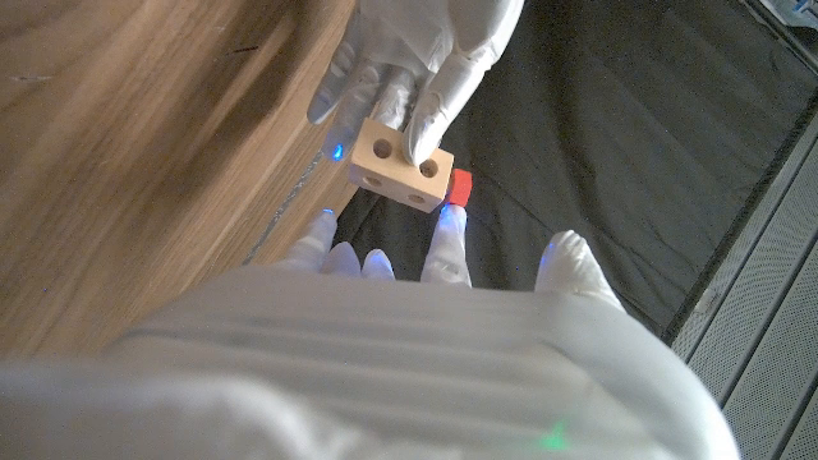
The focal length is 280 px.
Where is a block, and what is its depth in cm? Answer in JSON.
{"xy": [403, 162], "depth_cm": 17.6}
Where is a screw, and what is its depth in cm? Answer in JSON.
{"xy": [458, 189], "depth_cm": 18.3}
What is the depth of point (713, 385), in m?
1.19
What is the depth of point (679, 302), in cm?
71.3
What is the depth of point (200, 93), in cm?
20.0
